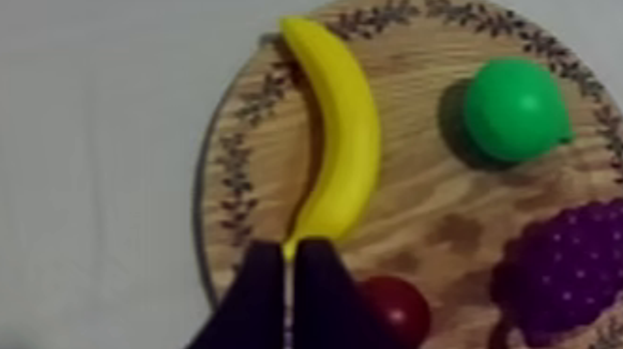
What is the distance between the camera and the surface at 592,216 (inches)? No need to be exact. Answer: 17 inches.
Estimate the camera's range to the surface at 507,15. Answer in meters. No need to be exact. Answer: 0.53 meters.
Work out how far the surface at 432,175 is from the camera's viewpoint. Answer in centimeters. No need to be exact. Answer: 48 centimeters.
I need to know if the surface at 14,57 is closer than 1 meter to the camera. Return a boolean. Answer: True
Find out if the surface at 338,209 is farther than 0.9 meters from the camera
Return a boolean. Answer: False
